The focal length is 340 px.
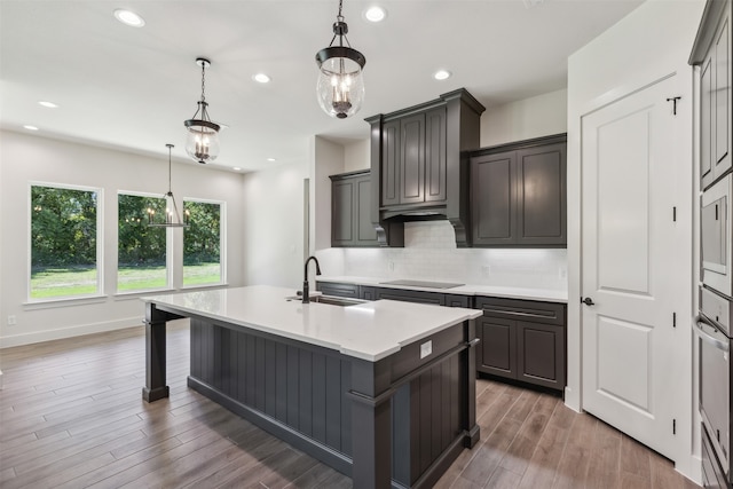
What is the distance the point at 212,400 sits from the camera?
2.98m

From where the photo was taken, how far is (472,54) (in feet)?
9.37

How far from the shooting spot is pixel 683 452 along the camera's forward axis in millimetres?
2006

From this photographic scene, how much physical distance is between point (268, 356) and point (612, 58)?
3320 millimetres

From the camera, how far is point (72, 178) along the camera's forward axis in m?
5.12

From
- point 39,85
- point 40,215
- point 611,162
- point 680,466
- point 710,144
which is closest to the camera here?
point 710,144

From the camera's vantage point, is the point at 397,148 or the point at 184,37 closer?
the point at 184,37

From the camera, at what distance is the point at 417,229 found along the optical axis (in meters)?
4.57

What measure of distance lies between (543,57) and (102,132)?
214 inches

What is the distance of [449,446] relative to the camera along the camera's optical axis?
209 centimetres

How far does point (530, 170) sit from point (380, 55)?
1.79 meters

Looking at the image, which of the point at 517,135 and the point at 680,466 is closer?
the point at 680,466

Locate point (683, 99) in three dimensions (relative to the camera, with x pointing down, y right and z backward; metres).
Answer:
(-0.86, 1.88, -2.03)

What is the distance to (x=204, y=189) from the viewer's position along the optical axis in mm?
6711

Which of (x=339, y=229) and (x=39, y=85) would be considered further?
(x=339, y=229)

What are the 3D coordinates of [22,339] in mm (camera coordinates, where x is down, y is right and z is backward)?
(1300, -4708, -4672)

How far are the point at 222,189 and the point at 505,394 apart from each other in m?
6.28

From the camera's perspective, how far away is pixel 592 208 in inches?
103

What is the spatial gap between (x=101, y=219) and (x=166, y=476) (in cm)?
490

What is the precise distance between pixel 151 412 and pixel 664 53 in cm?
446

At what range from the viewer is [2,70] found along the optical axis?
3.05 m

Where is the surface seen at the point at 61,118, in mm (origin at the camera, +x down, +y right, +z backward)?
(-1543, -3739, -4184)

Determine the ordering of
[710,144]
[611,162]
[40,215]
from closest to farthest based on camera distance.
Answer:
[710,144]
[611,162]
[40,215]
